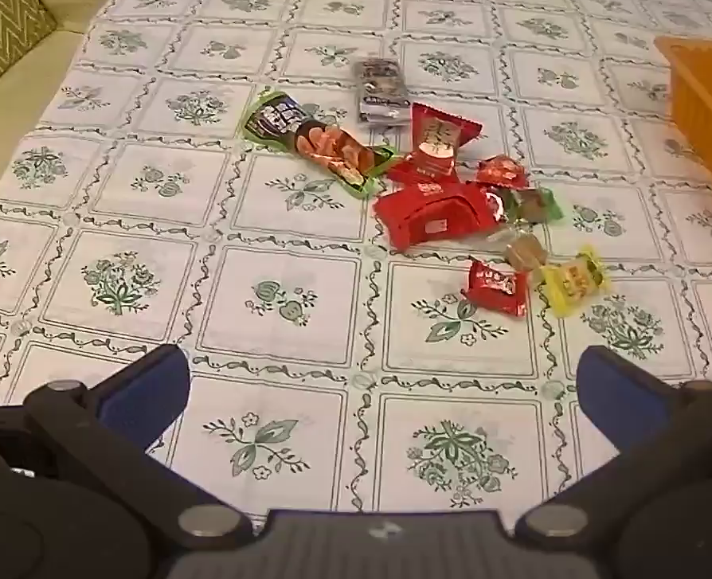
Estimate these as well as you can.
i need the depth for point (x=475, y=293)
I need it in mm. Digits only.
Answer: 323
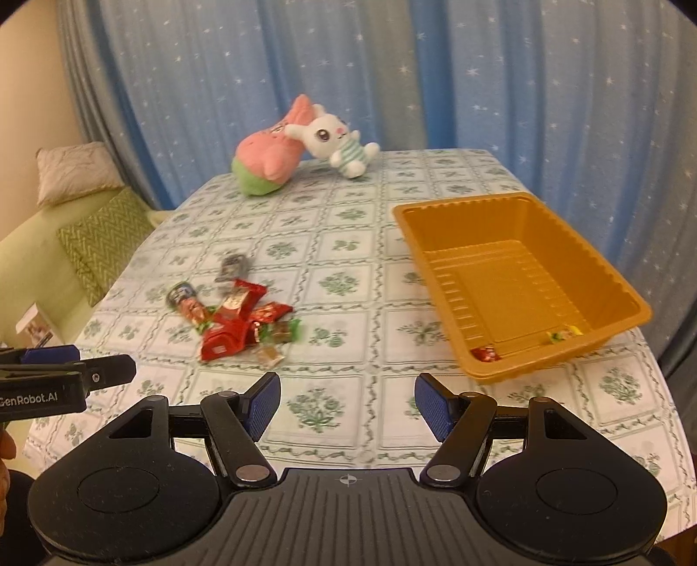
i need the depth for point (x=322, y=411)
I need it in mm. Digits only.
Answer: 274
